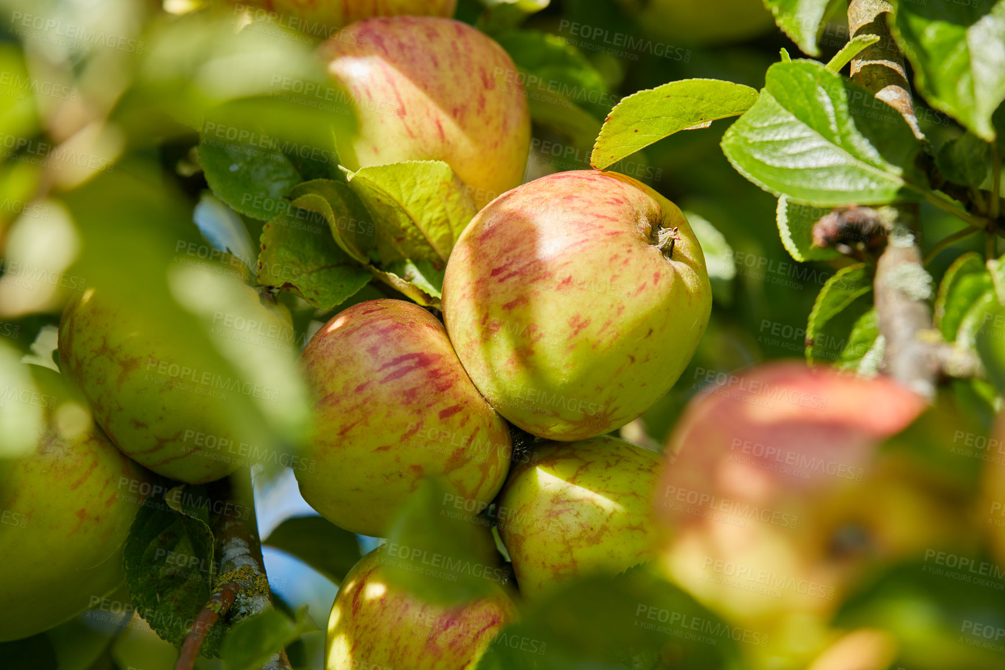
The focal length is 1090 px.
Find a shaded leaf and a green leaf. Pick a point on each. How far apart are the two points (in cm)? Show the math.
Shaded leaf: pixel (440, 549), depth ≈ 27.4 cm
Green leaf: pixel (822, 141), depth ≈ 33.2 cm
Gap in the image plane ≈ 15.9 cm
Depth gap = 33.2 − 27.4 = 5.8 cm
Straight-line distance = √(gap in the image plane² + depth gap²) = √(15.9² + 5.8²) = 16.9 cm
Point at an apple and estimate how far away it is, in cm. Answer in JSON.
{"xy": [791, 497], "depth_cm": 26.2}
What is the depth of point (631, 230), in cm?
36.1
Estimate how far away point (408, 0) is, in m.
0.451
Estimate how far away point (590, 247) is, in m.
0.352
